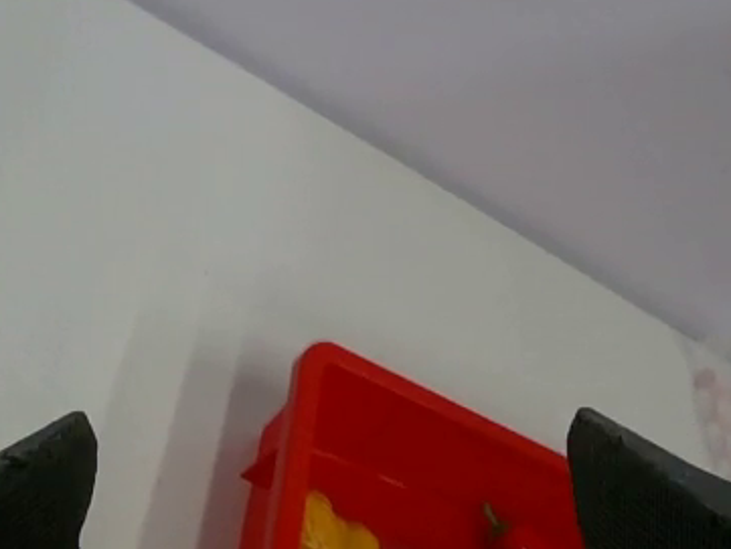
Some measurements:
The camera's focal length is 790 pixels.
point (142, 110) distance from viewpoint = 55 cm
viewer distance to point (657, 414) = 73 cm
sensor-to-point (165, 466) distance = 41 cm
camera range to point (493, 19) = 63 cm
